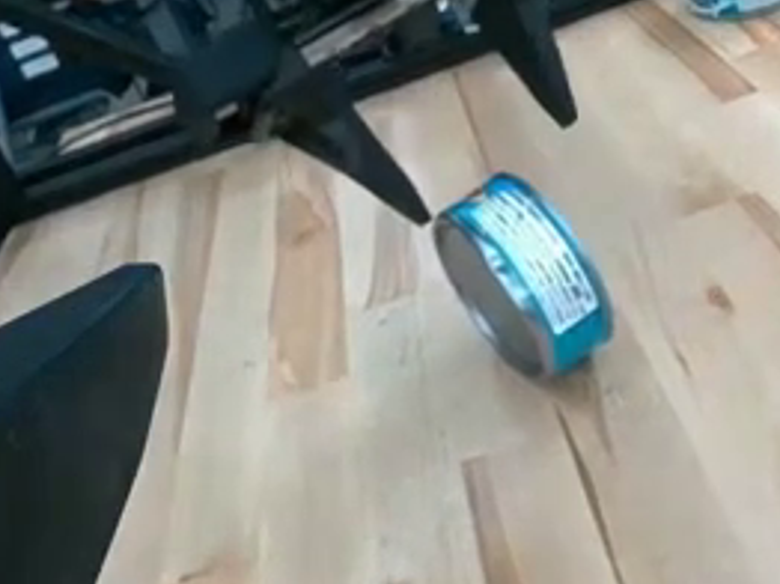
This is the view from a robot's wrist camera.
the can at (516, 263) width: 8 cm
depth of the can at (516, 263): 38 cm
